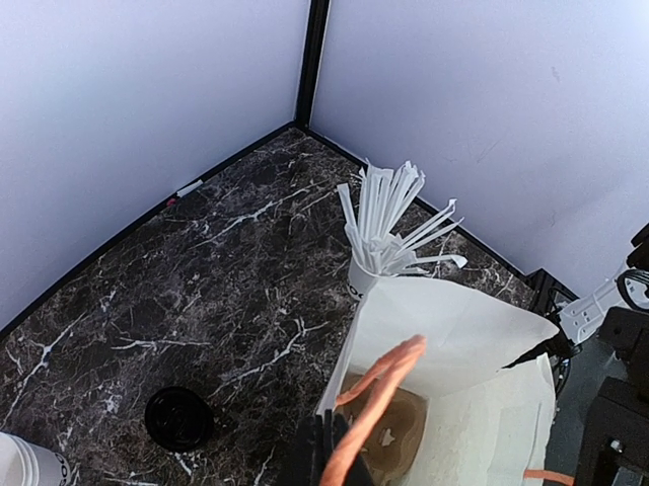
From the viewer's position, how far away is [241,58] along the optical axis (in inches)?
24.17

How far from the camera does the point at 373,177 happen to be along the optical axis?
0.47m

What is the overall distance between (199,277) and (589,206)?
0.76 meters

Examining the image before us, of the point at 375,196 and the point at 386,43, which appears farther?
the point at 386,43

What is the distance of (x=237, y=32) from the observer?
0.56 m

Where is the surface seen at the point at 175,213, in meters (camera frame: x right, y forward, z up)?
(-0.280, 0.656, 0.062)

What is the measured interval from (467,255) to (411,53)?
0.44 meters

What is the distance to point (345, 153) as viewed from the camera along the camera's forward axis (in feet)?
2.71

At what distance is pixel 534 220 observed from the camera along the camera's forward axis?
65.3cm

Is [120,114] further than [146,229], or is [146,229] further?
[146,229]

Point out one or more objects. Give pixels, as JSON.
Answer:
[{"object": "brown cardboard insert", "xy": [406, 440]}, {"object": "orange handle", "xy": [380, 400]}]

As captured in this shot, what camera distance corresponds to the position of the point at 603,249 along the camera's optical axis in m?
0.56

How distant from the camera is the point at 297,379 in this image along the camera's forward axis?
50.7 cm

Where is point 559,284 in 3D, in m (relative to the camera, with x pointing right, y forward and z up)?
(0.575, 0.681, -0.094)

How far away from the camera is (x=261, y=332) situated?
0.54 metres

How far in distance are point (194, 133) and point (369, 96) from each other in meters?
0.40

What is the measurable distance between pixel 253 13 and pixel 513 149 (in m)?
0.57

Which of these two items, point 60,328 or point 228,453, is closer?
point 228,453
